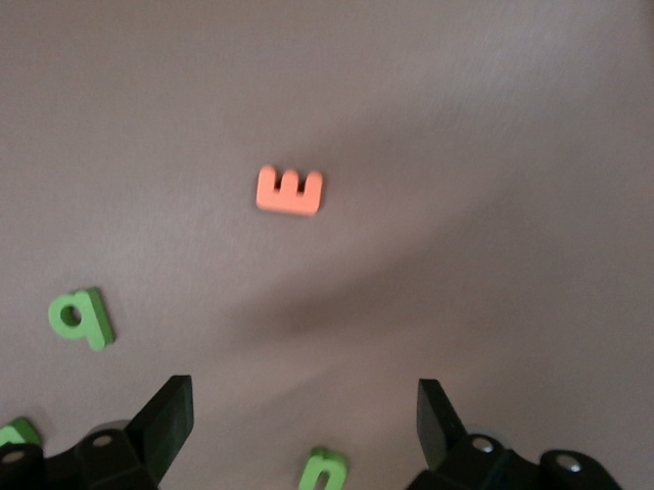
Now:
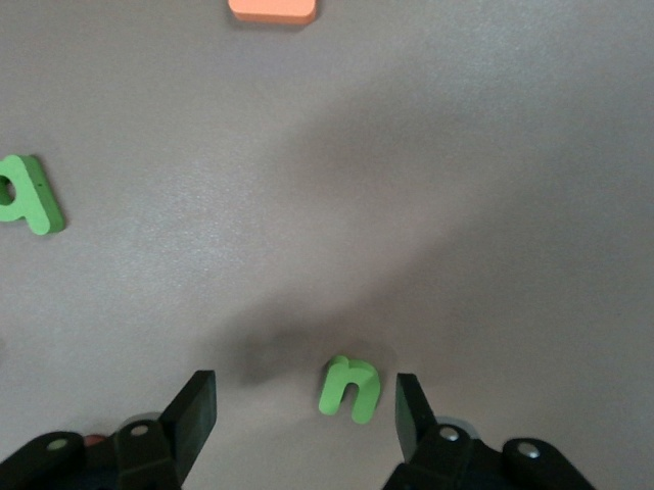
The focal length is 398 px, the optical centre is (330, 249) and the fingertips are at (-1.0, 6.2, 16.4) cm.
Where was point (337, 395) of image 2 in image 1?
[313, 478]
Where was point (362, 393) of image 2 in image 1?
[332, 478]
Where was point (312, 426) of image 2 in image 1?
out of view
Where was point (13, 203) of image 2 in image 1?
[79, 326]
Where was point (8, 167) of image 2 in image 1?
[78, 300]
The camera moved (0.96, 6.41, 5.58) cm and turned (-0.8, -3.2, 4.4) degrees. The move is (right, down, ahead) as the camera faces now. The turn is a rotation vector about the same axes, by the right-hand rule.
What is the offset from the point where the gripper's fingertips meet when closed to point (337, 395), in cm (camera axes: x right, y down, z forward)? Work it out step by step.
Match in image 1: (313, 478)
Lens distortion: small
With the camera's turn undone = (313, 478) rotated by (0.8, 3.2, -4.4) degrees = (353, 471)
Disparity in y = 471 - 395 = 76 px
Pixels from centre = 471 - 249 = 222 px
Depth = (focal length × move down - pixels from centre × move ahead) / disparity = (398 × 6.41 - 222 × 5.58) / 76 = (2551.18 - 1238.76) / 76 = 1312.42 / 76 = 17.3 cm
Right of the camera = (x - centre x) × depth / focal length = (337 - 330) × 17.3 / 398 = 0.3 cm
Down from the camera = (y - centre y) × depth / focal length = (395 - 249) × 17.3 / 398 = 6.3 cm
Offset = (right, down, depth) - fingertips = (0.3, 6.3, 17.3) - (-1.0, 6.2, 16.4) = (1.3, 0.1, 0.9) cm
Between the fingers? maybe
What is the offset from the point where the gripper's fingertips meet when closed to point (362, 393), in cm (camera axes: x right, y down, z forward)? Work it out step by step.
Match in image 1: (332, 478)
Lens distortion: small
With the camera's turn undone = (332, 478) rotated by (0.8, 3.2, -4.4) degrees = (371, 470)
Disparity in y = 470 - 393 = 77 px
Pixels from centre = 470 - 249 = 221 px
Depth = (focal length × move down - pixels from centre × move ahead) / disparity = (398 × 6.41 - 221 × 5.58) / 77 = (2551.18 - 1233.18) / 77 = 1318 / 77 = 17.1 cm
Right of the camera = (x - centre x) × depth / focal length = (362 - 330) × 17.1 / 398 = 1.4 cm
Down from the camera = (y - centre y) × depth / focal length = (393 - 249) × 17.1 / 398 = 6.2 cm
Offset = (right, down, depth) - fingertips = (1.4, 6.2, 17.1) - (-1.0, 6.2, 16.4) = (2.4, 0.0, 0.7) cm
Between the fingers? maybe
